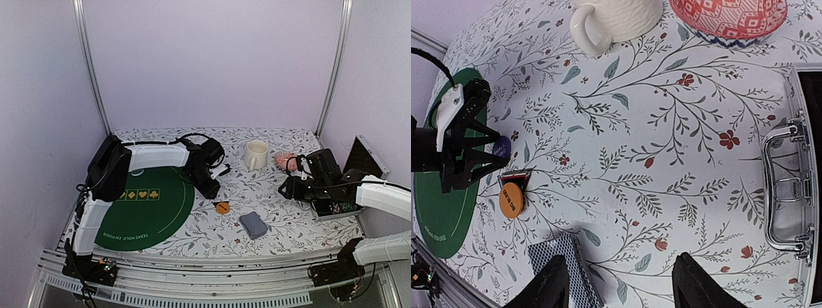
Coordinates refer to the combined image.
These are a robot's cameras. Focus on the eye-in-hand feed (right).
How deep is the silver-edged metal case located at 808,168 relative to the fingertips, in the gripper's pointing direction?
It's 0.049 meters.
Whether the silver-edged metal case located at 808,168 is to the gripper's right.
Yes
